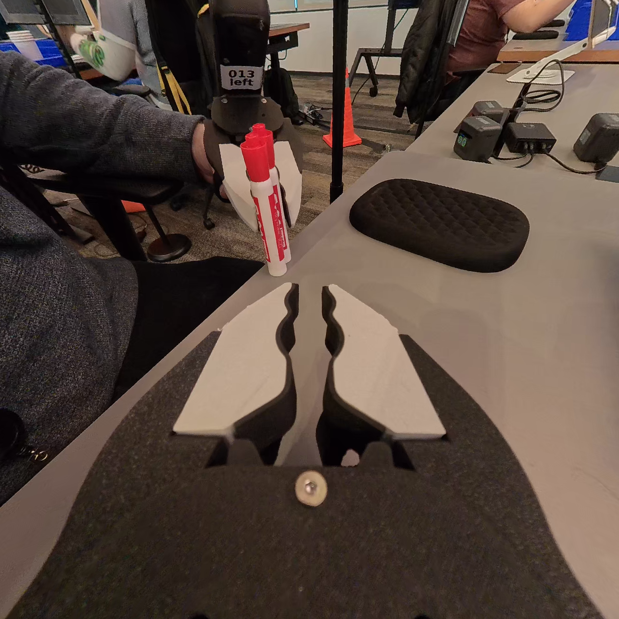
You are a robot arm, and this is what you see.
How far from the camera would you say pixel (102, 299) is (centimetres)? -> 25.9
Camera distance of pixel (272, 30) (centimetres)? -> 207.7
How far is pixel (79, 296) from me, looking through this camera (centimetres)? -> 23.2
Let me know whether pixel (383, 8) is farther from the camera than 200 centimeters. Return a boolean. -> True
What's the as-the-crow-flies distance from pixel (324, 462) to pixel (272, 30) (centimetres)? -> 303.2
